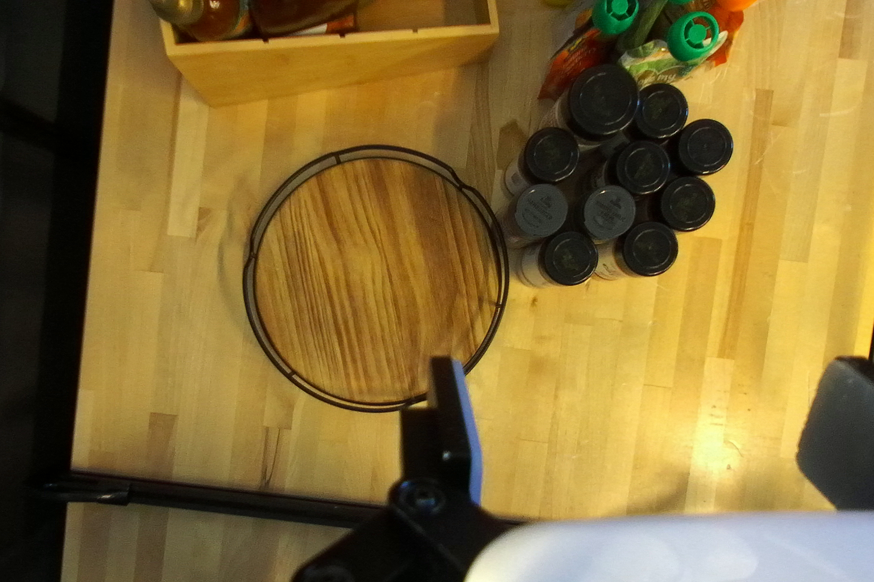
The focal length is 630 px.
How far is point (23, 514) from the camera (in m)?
0.777
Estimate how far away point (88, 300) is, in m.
0.617
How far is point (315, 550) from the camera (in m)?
0.627
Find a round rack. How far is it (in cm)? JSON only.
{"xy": [367, 281], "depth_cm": 58.6}
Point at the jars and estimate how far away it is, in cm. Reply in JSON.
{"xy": [639, 166], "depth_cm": 49.5}
